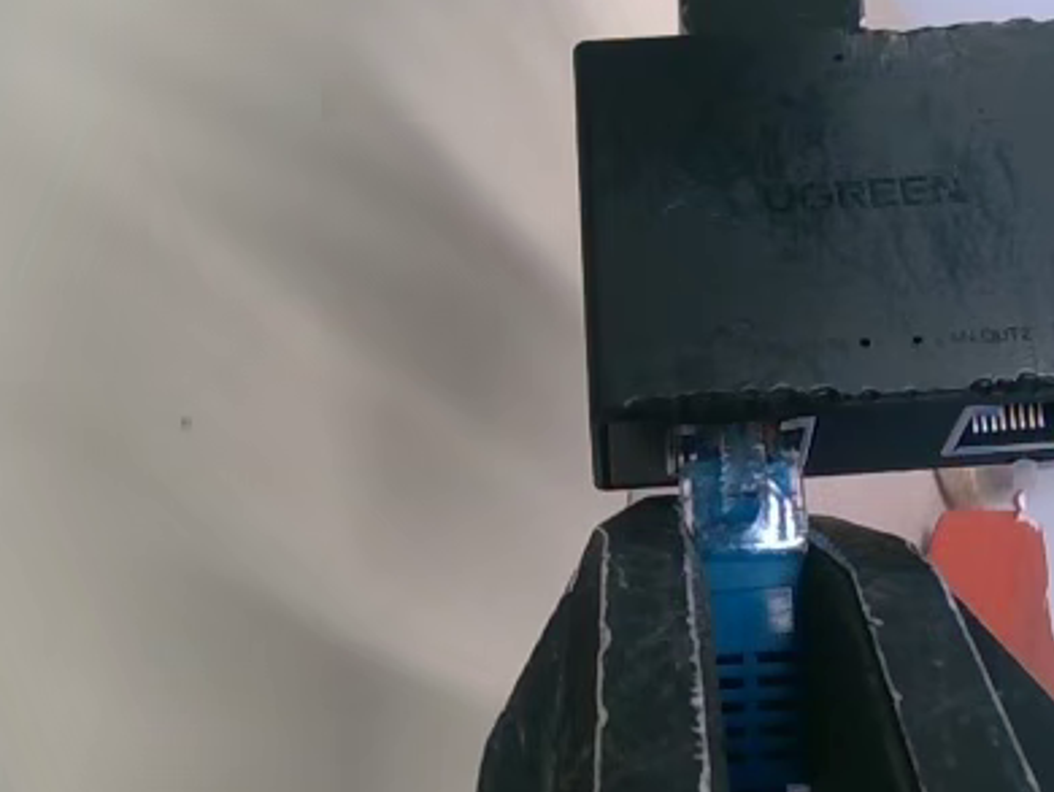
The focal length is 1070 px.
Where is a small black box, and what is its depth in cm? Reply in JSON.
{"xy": [871, 247], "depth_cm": 10.4}
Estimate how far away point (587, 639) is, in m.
0.074
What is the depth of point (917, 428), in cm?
10.3
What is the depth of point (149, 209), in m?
0.175
